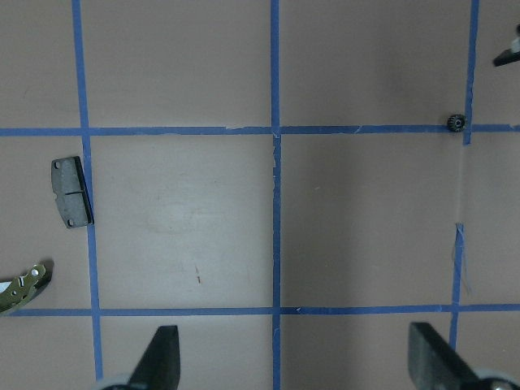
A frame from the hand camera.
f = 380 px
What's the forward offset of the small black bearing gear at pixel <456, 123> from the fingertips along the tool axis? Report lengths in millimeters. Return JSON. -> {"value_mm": 325}
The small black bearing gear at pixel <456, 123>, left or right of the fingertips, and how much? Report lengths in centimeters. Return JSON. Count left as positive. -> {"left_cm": -22.7}
